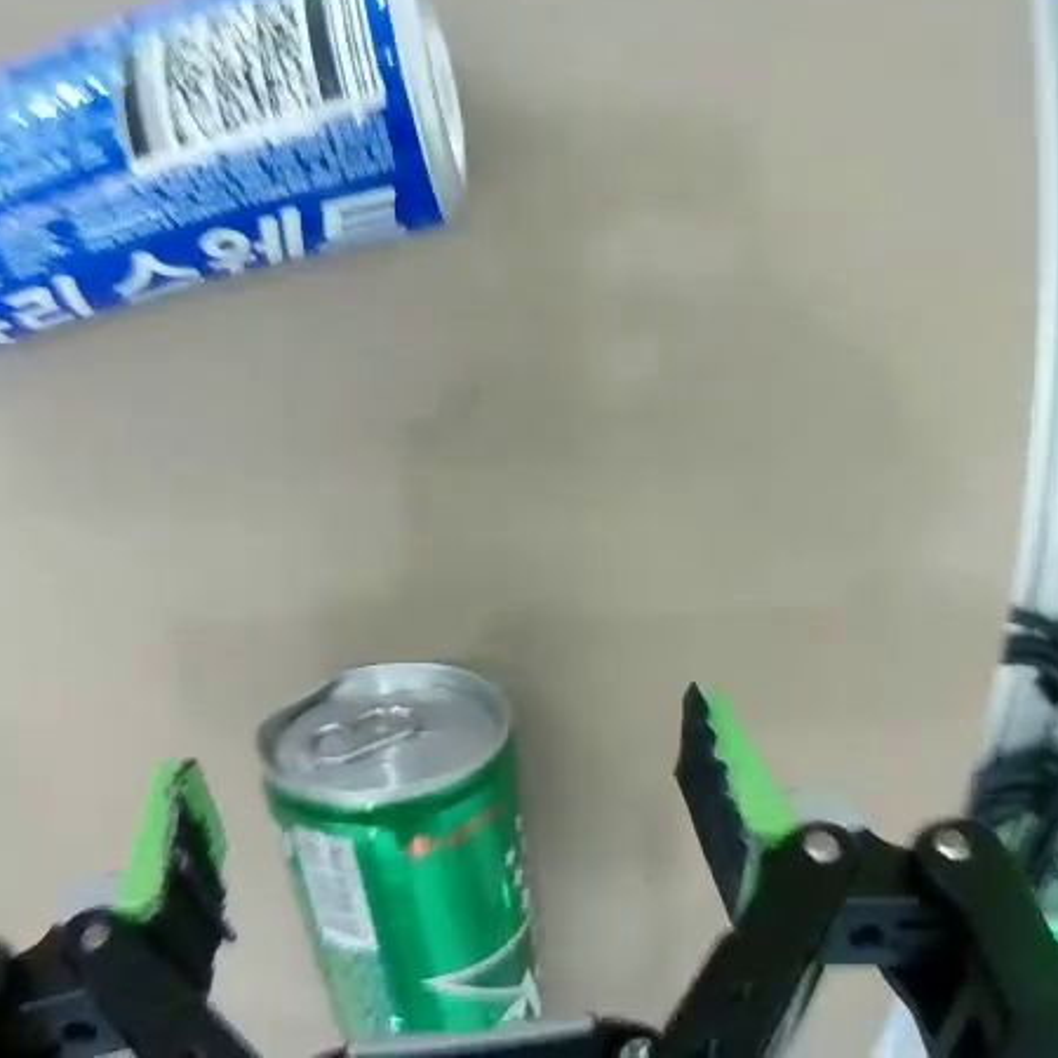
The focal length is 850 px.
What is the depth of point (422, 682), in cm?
18.8
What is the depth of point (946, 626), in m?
0.19
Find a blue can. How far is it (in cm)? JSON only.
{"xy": [121, 163], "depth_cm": 11.4}
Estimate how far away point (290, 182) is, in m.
0.12
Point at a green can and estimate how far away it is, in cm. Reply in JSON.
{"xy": [403, 875], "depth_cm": 15.3}
